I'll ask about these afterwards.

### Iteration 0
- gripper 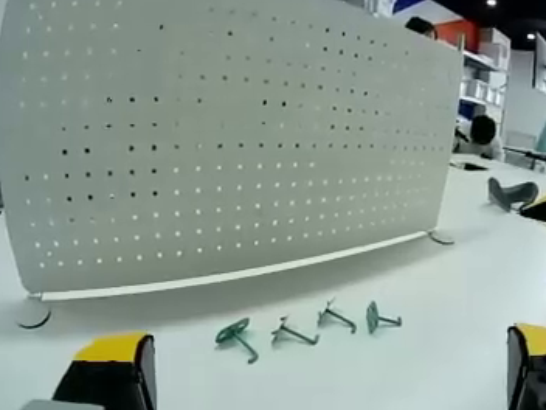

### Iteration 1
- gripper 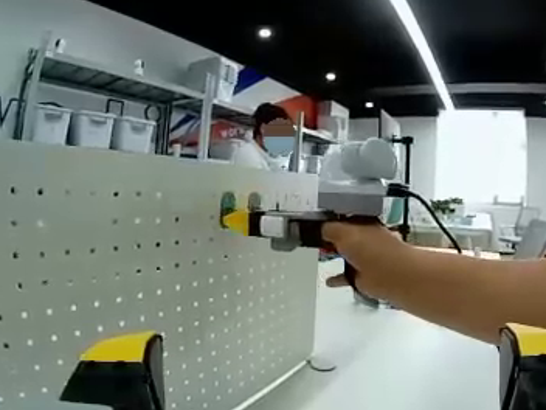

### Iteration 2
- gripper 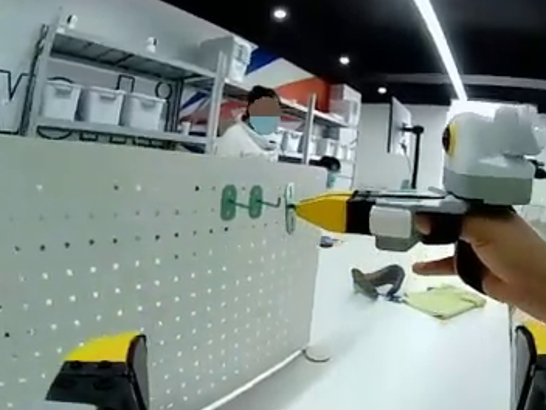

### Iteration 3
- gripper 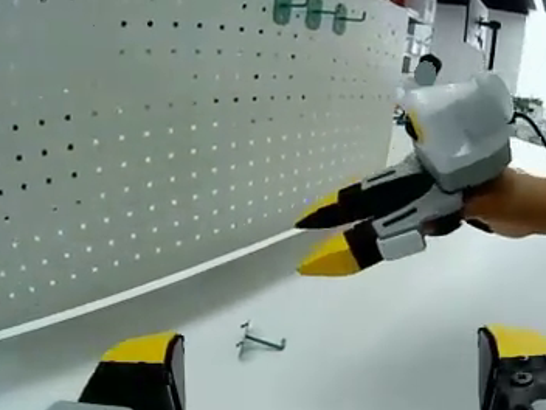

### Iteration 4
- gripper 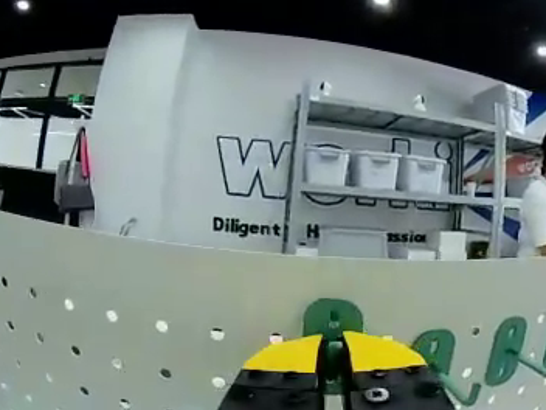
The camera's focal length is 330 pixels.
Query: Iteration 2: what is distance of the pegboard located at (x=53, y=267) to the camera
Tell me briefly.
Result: The distance between the lens and the pegboard located at (x=53, y=267) is 24.3 centimeters.
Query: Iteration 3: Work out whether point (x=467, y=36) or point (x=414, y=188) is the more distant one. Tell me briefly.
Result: Ranking point (x=467, y=36) and point (x=414, y=188) by depth, the farther comes out as point (x=467, y=36).
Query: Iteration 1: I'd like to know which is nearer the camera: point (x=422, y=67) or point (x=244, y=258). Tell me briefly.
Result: Of point (x=244, y=258) and point (x=422, y=67), the one nearer the lens is point (x=244, y=258).
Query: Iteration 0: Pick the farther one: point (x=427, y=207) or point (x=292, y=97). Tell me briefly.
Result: Between point (x=427, y=207) and point (x=292, y=97), the more distant from the lens is point (x=427, y=207).
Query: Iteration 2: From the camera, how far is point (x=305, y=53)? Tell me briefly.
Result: Point (x=305, y=53) is at a depth of 443.2 centimeters.
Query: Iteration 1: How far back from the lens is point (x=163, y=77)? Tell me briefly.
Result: Point (x=163, y=77) is at a depth of 296.7 centimeters.
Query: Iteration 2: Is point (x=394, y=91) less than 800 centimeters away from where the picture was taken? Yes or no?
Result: yes
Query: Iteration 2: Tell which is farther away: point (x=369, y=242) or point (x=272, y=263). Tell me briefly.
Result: For point (x=369, y=242) versus point (x=272, y=263), the deeper object is point (x=369, y=242).
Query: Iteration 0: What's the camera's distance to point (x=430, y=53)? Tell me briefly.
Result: The estimated depth of point (x=430, y=53) from the camera is 45.9 centimeters.
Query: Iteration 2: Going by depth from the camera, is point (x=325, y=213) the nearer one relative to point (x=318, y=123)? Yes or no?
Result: yes
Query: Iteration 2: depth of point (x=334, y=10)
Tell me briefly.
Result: Point (x=334, y=10) sits 322.6 centimeters from the camera.
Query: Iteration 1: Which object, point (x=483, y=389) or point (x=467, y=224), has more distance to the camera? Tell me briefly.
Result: Seen from the camera, of point (x=483, y=389) and point (x=467, y=224) the further one is point (x=467, y=224).
